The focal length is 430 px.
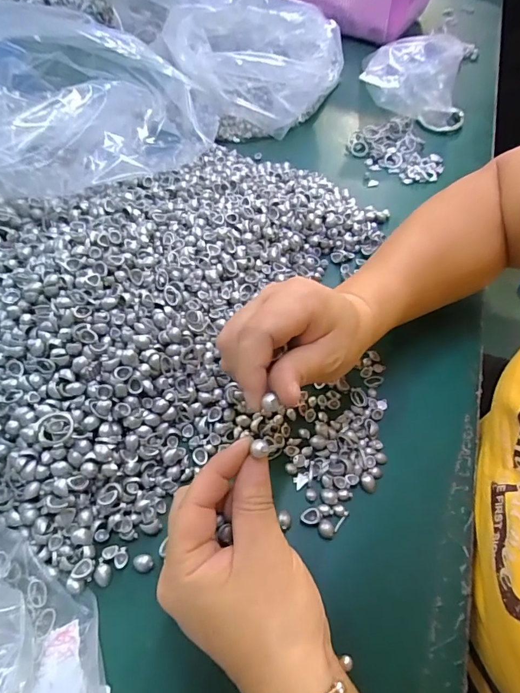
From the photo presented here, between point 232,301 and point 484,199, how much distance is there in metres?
0.21

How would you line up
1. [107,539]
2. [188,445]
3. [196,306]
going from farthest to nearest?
[196,306] > [188,445] > [107,539]

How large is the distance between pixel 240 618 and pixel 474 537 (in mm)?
178

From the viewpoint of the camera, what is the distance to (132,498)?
278 millimetres

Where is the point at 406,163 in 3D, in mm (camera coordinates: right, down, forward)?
(174, -215, 506)

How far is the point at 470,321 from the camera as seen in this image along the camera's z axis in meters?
0.36

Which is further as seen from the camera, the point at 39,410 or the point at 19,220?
the point at 19,220

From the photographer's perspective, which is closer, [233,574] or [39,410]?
[233,574]

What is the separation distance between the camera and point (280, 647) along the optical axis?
173 mm

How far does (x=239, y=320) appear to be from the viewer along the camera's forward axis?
237 mm

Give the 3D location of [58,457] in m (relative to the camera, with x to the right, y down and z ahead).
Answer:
(-0.129, 0.072, 0.274)

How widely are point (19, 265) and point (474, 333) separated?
14.93 inches

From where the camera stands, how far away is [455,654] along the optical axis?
0.24 m

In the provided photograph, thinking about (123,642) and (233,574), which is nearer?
(233,574)

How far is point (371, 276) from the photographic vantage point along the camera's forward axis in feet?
1.00

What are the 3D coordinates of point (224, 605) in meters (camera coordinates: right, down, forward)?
(-0.015, 0.112, 0.179)

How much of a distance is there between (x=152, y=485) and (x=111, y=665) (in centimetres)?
10.0

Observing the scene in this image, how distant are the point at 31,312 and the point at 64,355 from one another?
4.8cm

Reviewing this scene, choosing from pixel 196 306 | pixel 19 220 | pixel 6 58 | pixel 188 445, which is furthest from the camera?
pixel 6 58

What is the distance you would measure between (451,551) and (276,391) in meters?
0.17

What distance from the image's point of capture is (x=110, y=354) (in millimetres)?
307

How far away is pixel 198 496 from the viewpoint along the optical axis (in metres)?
0.20

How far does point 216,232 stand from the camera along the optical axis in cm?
37.4
